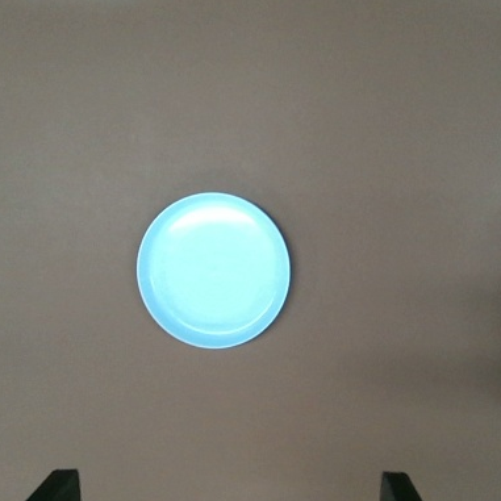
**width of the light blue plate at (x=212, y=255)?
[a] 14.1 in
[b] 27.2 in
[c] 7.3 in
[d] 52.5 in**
[c] 7.3 in

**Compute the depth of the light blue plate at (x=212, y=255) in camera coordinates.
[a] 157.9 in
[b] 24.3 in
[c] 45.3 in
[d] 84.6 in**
[b] 24.3 in

